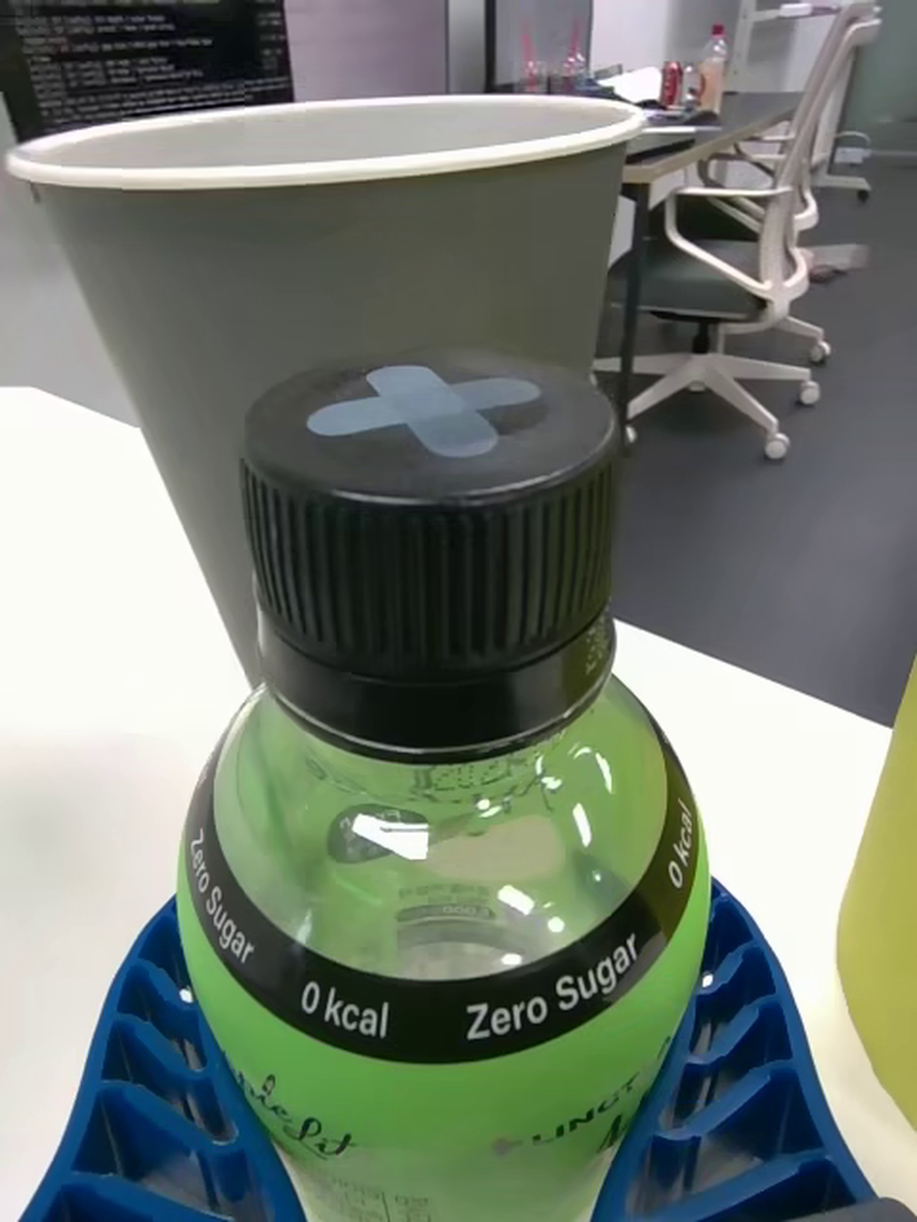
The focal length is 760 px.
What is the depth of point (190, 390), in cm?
23.1
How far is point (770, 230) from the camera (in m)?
1.78
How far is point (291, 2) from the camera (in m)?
1.52
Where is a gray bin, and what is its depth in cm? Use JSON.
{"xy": [228, 287], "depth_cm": 20.2}
